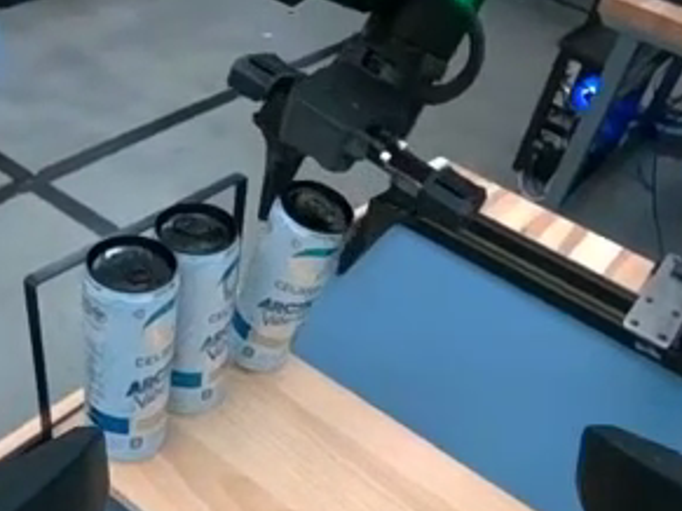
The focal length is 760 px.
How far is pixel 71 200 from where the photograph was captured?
2.089 m

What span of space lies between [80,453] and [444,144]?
291.5 cm

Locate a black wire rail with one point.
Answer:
(33, 319)

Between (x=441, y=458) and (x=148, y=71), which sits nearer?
(x=441, y=458)

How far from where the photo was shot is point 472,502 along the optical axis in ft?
1.835

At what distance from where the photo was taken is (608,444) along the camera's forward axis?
10.1 cm

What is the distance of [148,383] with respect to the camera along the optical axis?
469 mm

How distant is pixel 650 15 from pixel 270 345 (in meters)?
1.713

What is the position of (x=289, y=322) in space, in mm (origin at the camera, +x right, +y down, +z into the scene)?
(-41, 52, 579)

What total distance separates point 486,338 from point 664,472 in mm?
732

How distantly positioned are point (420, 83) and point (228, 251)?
15.9 centimetres

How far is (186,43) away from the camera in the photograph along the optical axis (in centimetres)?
314.5

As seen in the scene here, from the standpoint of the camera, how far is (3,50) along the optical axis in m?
2.749

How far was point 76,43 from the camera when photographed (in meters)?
2.932

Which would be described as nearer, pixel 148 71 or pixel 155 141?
pixel 155 141

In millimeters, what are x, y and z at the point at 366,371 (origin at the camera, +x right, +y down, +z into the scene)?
(23, 112, 727)

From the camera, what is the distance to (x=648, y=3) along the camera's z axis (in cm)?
197.8

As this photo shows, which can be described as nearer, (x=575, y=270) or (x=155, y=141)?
(x=575, y=270)
